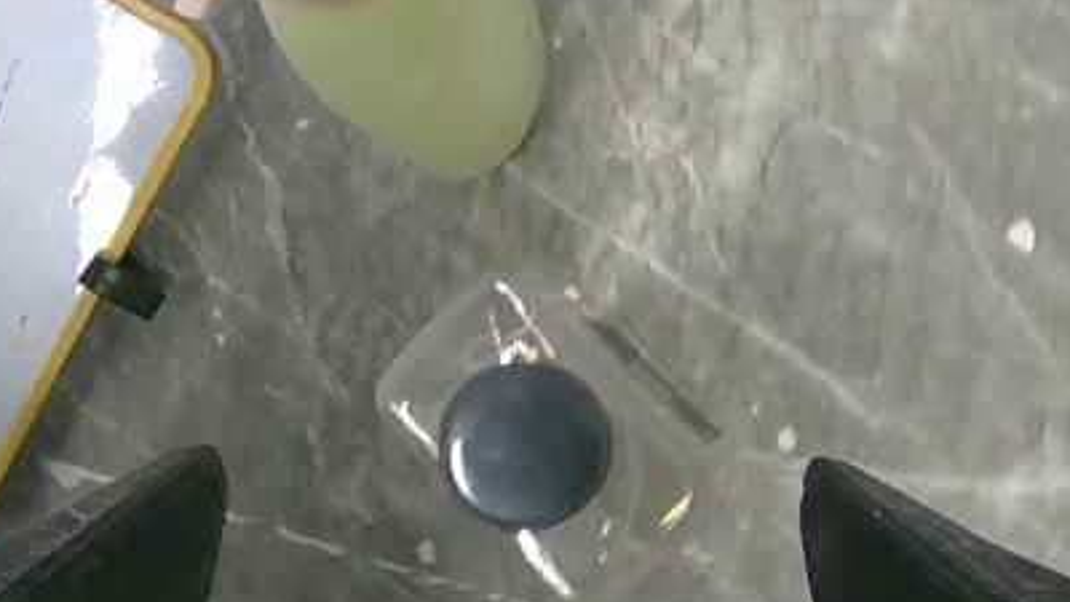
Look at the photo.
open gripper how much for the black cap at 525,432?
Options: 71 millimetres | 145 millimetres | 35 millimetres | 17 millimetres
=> 35 millimetres
